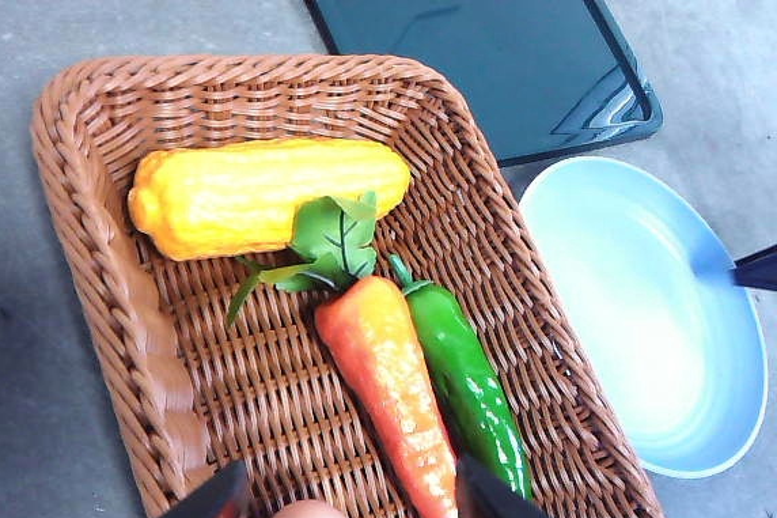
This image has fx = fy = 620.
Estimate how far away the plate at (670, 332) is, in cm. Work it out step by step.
Physical size: about 20.1 cm
Edges: (585, 157), (735, 462)
Size in pixels = sqrt((735 - 585)^2 + (462 - 157)^2) = 340 px
Distance from the camera = focal length * physical size / size in pixels = 620 * 20.1 / 340 = 36.7 cm
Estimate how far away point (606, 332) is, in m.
0.38
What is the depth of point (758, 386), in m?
0.39
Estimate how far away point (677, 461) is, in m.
0.36
